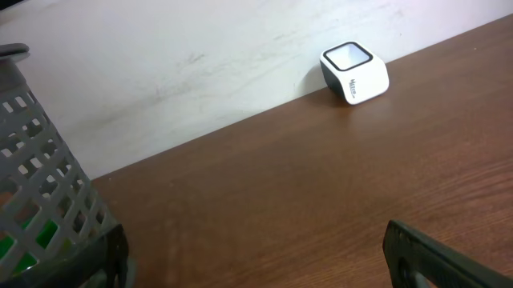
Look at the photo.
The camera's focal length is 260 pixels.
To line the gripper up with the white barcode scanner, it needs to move 18 centimetres to the right.
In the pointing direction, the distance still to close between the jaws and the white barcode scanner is 41 centimetres.
